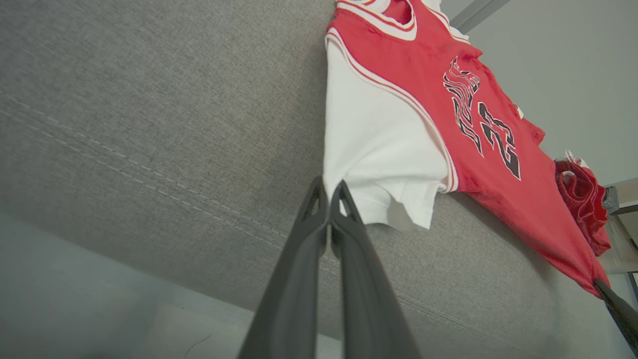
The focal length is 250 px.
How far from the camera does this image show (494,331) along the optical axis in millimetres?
237

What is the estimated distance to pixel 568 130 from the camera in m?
0.81

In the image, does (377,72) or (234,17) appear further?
(377,72)

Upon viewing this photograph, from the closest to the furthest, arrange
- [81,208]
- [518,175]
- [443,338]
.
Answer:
[81,208] → [443,338] → [518,175]

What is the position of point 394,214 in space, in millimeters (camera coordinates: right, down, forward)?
(50, 28, 161)

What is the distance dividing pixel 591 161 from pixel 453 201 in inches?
44.14

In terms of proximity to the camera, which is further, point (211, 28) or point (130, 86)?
point (211, 28)

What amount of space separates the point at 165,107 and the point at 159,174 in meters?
0.04

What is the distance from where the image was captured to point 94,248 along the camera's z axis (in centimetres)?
12.3

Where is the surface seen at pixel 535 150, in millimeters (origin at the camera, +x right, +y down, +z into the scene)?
(350, -35, 383)

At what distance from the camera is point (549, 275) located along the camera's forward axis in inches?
11.63

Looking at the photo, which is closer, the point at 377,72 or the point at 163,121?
the point at 163,121

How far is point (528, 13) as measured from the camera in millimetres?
599

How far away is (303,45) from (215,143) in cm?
9.9

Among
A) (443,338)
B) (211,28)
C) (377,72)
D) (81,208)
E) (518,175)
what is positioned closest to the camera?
(81,208)

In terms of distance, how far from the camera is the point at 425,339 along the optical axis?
0.680ft

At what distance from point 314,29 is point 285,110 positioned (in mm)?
79

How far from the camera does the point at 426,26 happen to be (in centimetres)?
27.9

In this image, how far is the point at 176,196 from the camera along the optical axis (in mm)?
124

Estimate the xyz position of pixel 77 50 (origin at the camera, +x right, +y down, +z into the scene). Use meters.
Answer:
(-0.116, -0.059, 0.111)

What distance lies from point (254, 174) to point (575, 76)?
1.00 metres

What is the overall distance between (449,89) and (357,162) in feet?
0.64

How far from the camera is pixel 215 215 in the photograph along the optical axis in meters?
0.13
